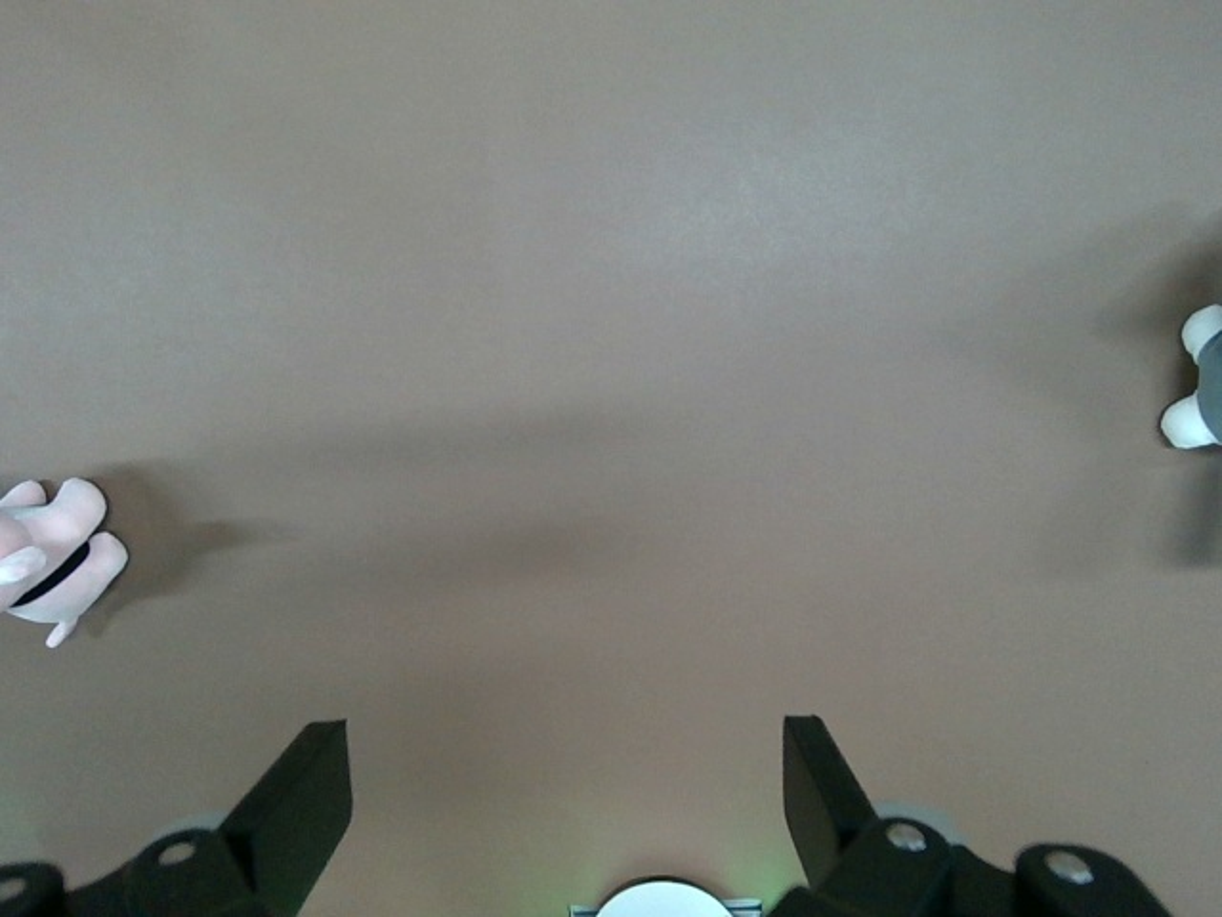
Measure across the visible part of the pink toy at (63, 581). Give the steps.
Physical size: about 13.8 cm
Endpoints: (63, 484), (63, 639)
Apparent size = 639 - 484 = 155 px
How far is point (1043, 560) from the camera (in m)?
0.620
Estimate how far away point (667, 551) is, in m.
0.631
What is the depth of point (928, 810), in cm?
67.4
